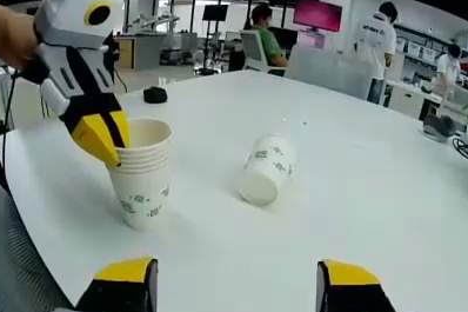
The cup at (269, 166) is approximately 0.054 metres in width.
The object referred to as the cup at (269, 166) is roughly 0.101 metres long.
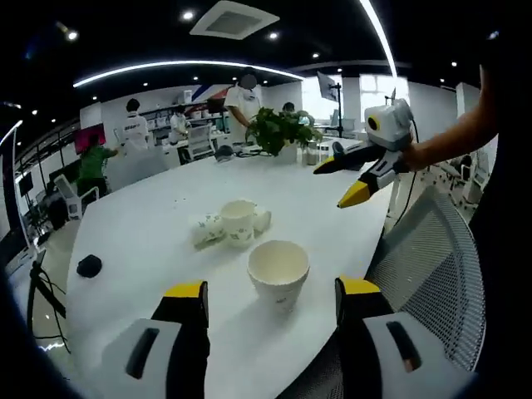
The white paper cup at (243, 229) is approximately 0.058 metres in width.
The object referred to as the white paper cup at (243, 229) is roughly 0.097 metres long.
